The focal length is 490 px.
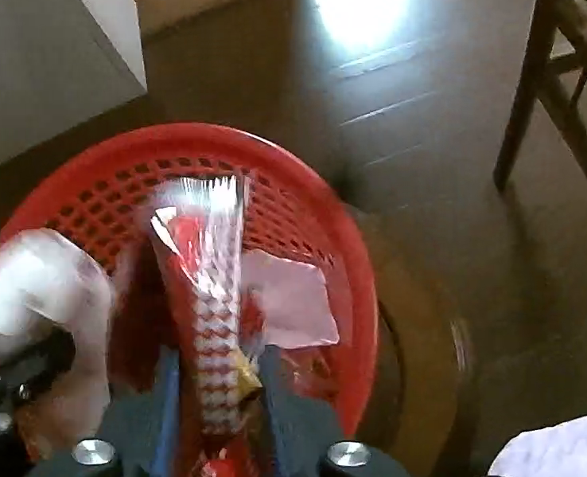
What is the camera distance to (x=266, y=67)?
1093 mm

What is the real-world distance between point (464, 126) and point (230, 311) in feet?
2.91

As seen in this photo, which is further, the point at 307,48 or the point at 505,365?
the point at 307,48

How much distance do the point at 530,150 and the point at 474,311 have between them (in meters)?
0.33

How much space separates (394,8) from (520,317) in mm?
805

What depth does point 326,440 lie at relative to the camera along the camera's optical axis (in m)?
0.09

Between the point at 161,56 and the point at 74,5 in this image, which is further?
the point at 161,56

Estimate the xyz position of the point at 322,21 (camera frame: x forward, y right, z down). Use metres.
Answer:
(1.136, 0.085, -0.535)

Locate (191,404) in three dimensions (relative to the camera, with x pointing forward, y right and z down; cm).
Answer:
(11.7, -2.5, 4.2)

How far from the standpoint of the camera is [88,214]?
259mm

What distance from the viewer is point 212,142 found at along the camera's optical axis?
0.24 meters

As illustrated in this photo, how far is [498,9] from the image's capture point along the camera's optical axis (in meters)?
1.04

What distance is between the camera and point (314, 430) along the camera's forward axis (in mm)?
92

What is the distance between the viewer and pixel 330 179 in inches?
35.54

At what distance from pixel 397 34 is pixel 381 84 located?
17.6cm

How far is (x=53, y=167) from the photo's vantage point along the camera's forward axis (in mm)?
1014

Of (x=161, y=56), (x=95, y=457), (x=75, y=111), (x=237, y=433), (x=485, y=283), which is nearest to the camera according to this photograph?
(x=95, y=457)

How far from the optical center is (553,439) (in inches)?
6.96

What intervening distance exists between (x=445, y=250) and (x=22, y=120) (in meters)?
0.94

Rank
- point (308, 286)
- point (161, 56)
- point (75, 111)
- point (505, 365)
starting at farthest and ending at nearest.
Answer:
point (161, 56) → point (75, 111) → point (505, 365) → point (308, 286)

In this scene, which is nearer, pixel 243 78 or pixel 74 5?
pixel 74 5

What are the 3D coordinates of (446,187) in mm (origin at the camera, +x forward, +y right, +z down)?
(844, 276, -89)

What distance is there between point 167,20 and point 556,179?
1115 millimetres
